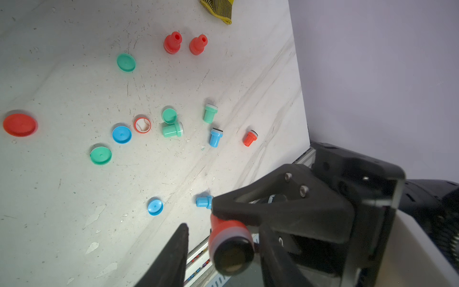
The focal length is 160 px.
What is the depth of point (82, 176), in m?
0.236
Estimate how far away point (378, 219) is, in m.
0.095
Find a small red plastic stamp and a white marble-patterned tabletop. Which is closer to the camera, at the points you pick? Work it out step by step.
Small red plastic stamp: pixel (228, 234), depth ≈ 8.9 cm
White marble-patterned tabletop: pixel (74, 199), depth ≈ 23.3 cm
Depths: 8.9 < 23.3
Answer: small red plastic stamp
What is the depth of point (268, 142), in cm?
46.5
